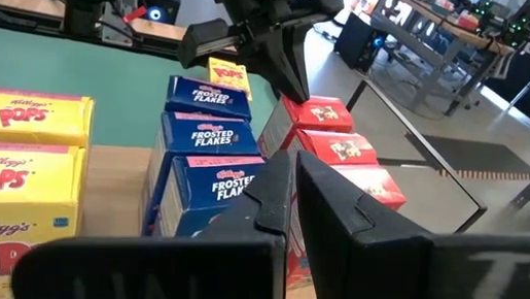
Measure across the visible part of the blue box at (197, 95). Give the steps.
Physical span: about 7.0 cm
Edge pixels: (166, 92), (248, 102)
Span in the image = sqrt((248 - 166)^2 + (102 - 92)^2) = 83 px
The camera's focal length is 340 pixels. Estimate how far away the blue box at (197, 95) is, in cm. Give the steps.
Distance from the camera = focal length * physical span / span in the image = 340 * 7.0 / 83 = 28.7 cm
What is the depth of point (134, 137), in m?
0.435
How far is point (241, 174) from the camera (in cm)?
21.8
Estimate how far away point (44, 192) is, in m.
0.162
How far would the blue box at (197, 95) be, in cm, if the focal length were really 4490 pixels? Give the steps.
Distance from the camera = focal length * physical span / span in the image = 4490 * 7.0 / 83 = 378.7 cm
